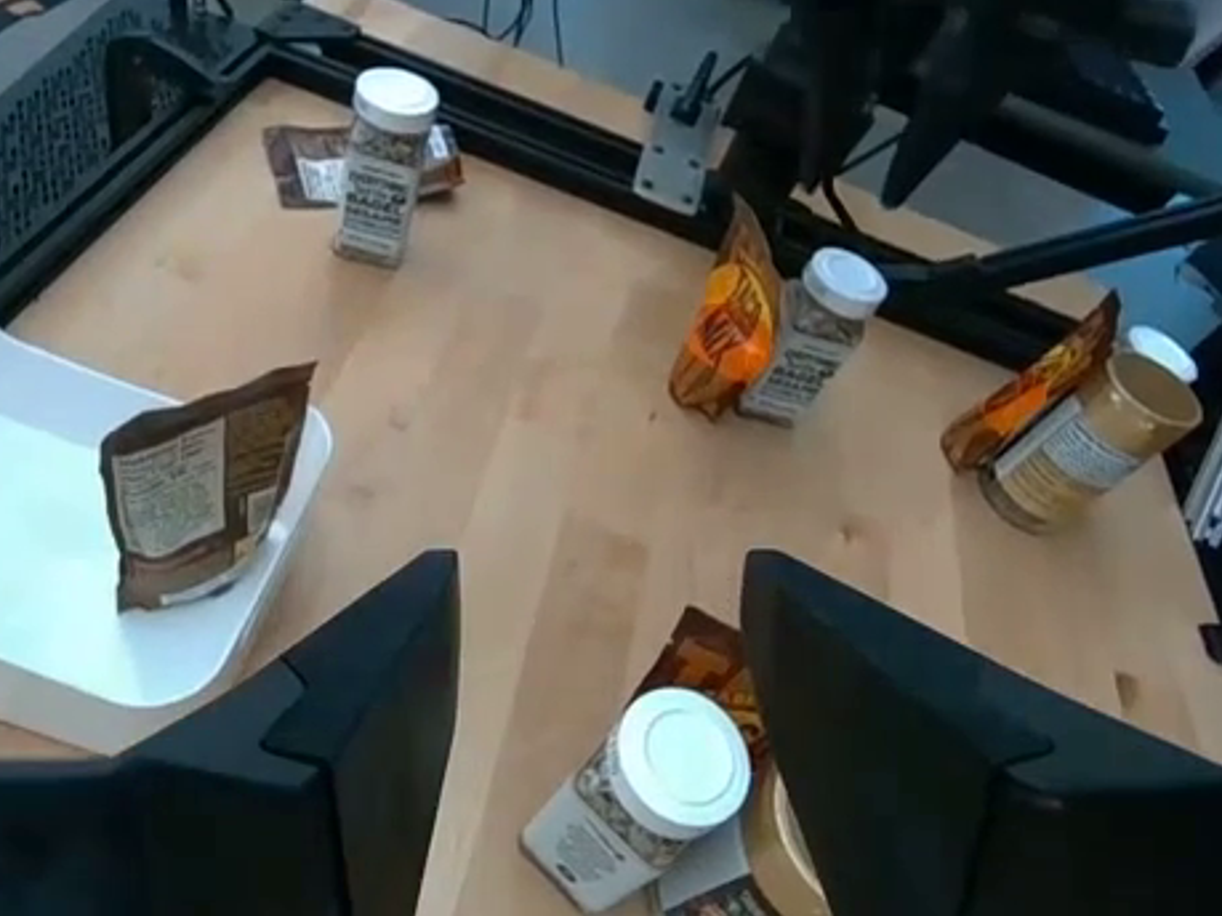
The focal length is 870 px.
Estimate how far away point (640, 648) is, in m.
0.415
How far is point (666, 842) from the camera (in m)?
0.266
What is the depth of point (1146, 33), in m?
0.316
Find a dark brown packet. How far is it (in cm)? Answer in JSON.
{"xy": [701, 664], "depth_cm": 29.3}
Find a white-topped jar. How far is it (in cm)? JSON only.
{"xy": [658, 789], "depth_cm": 26.0}
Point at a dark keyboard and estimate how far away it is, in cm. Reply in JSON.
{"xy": [1090, 86], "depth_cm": 82.9}
